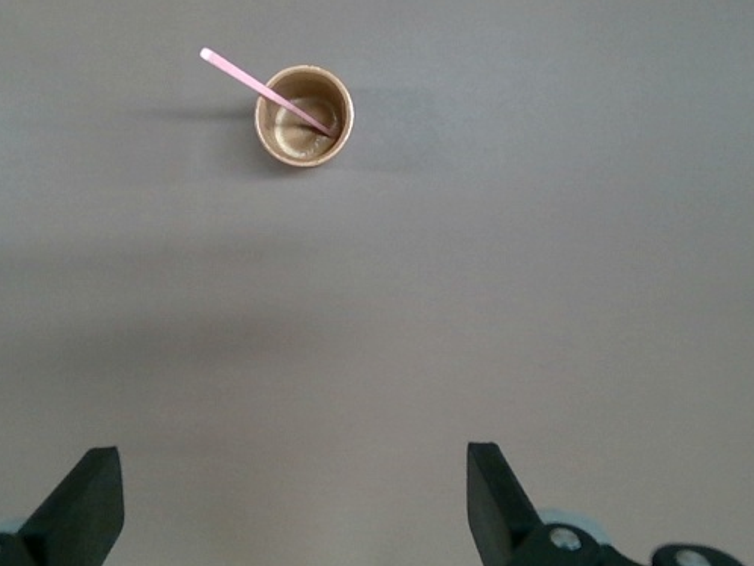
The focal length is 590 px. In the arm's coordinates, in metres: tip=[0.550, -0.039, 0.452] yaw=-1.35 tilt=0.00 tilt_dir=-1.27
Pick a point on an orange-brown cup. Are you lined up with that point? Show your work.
Orange-brown cup: at (308, 87)
Where the gripper would land: (318, 248)
Error right in the image ≈ -0.006 m
Error up in the image ≈ 0.155 m
Image right, in the arm's axes = (cos(yaw), sin(yaw)) = (cos(-1.35), sin(-1.35)) = (0.219, -0.976)
Image up, in the arm's axes = (-sin(yaw), cos(yaw)) = (0.976, 0.219)
Move = error right × image right + error up × image up = -0.006 × (0.219, -0.976) + 0.155 × (0.976, 0.219) = (0.150, 0.040) m
New position = tip + move = (0.550, -0.039) + (0.150, 0.040) = (0.700, 0.001) m
Distance to move = √(0.150² + 0.040²) = 0.155 m
Lined up (within 0.02 m)? 0.155 ≥ 0.02, so no
